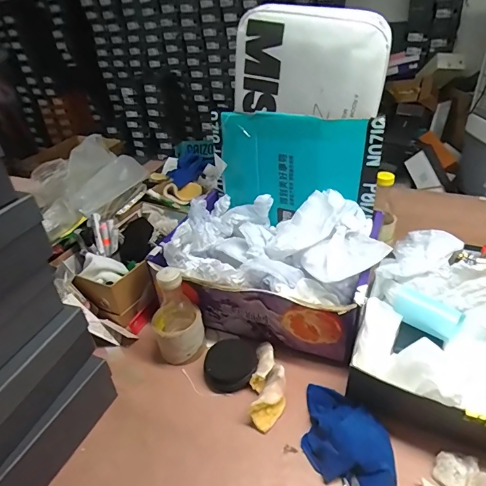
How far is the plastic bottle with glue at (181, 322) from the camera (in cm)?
67.8
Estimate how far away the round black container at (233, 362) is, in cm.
67.9
